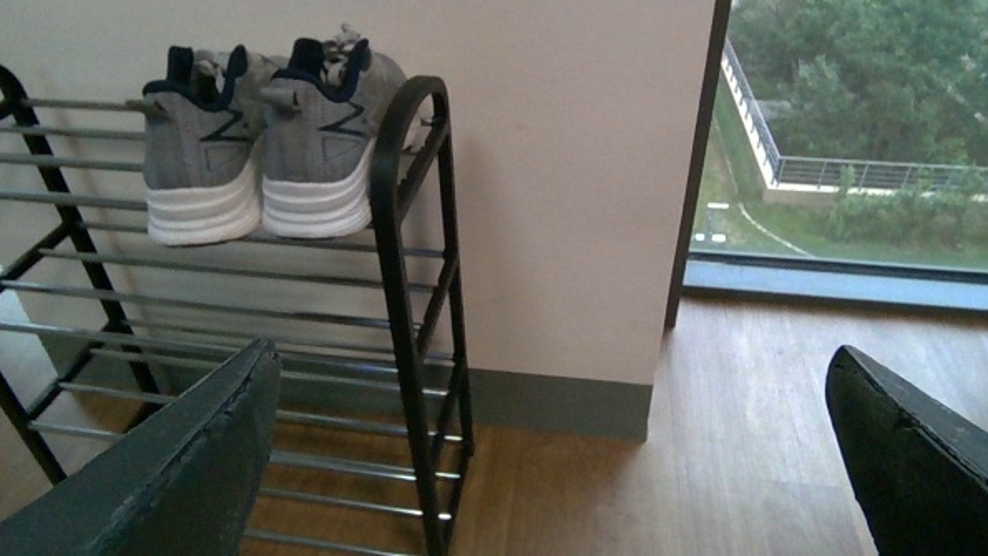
approach-axis distance from the fingertips to the white sole @ column 206, row 214 = 32.8 centimetres
the shoe @ column 327, row 102 sideways correction = left by 12.6 centimetres
gripper advance to level with the shoe @ column 327, row 102 = 34.8 centimetres
